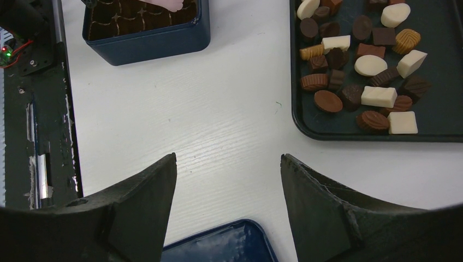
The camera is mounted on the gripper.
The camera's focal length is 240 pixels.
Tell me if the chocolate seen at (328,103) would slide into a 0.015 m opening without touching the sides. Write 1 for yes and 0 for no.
0
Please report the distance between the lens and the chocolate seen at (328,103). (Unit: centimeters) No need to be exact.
30 cm
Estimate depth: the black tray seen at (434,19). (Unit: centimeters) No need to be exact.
33 cm
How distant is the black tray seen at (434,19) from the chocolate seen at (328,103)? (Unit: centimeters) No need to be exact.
20 cm
